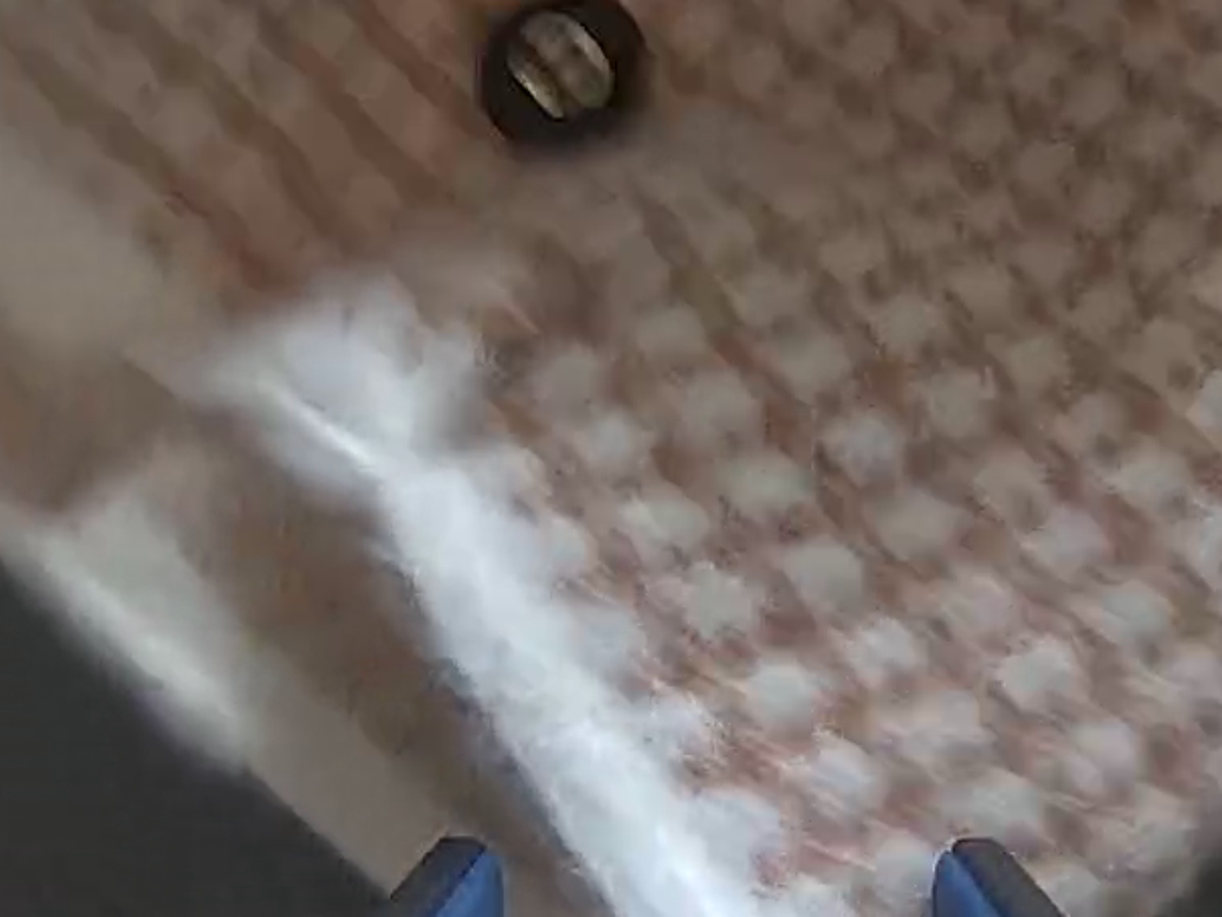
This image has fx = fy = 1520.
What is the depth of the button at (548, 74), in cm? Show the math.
Physical span ≈ 2.4 cm
Opposite edges: (481, 97), (644, 43)
Apparent span = sqrt((644 - 481)^2 + (97 - 43)^2) = 172 px
Depth = focal length * physical span / apparent span = 1520 * 2.4 / 172 = 21.2 cm
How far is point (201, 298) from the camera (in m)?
0.199
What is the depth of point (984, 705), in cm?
17.8
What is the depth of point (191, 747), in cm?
20.1
